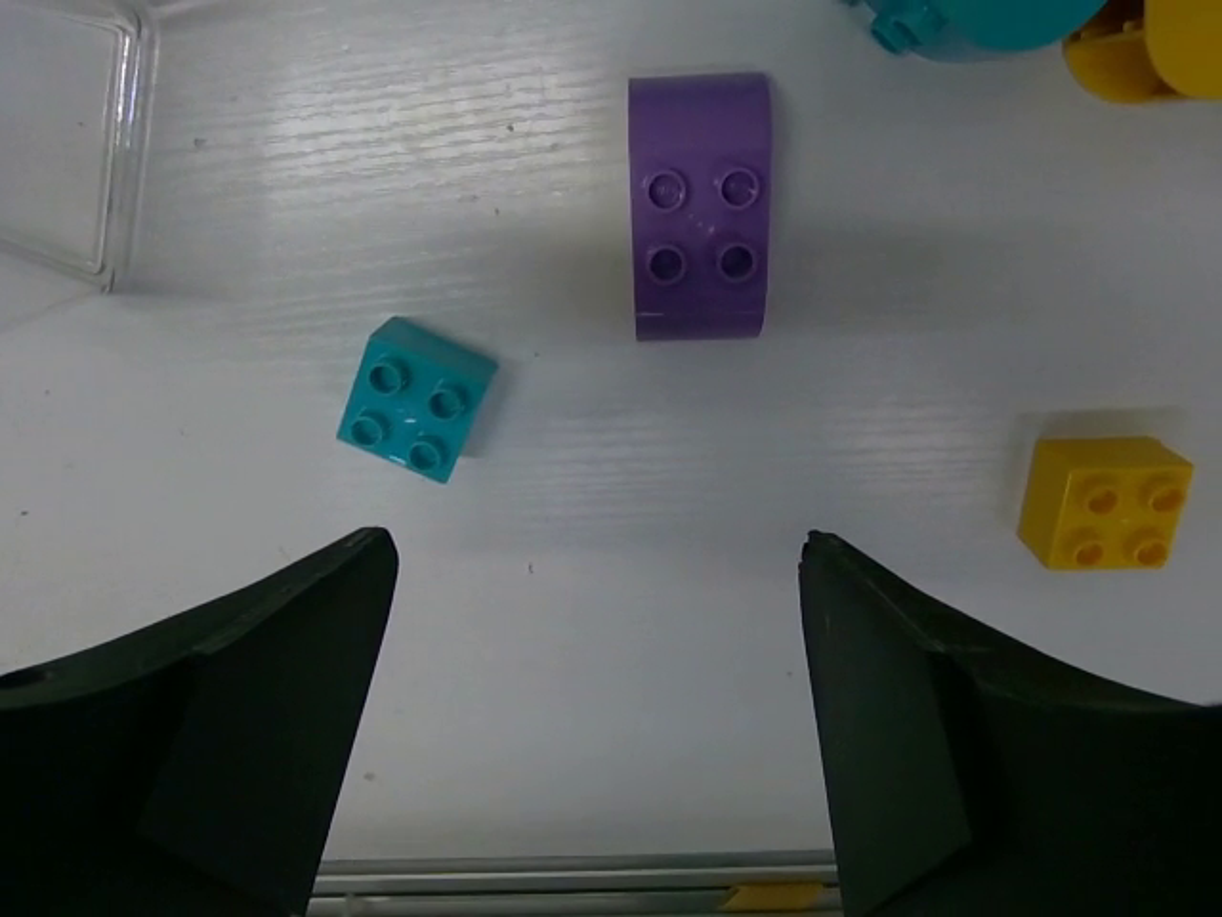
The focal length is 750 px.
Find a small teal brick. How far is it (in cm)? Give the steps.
Position in the image: (422, 386)
Endpoints: (388, 459), (440, 337)
Apparent size = √((440 − 388)² + (459 − 337)²) = 133 px
Actual size ≈ 3.5 cm
Distance = focal length × actual size ÷ apparent size = 750 × 3.5 ÷ 133 = 19.7 cm
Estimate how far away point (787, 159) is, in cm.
18.1
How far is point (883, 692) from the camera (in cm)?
9.3
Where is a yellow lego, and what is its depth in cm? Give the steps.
Position in the image: (1104, 497)
Endpoints: (1105, 440), (1105, 568)
Apparent size = 568 − 440 = 128 px
Actual size ≈ 3.5 cm
Distance = focal length × actual size ÷ apparent size = 750 × 3.5 ÷ 128 = 20.5 cm
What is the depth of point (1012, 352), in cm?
19.9
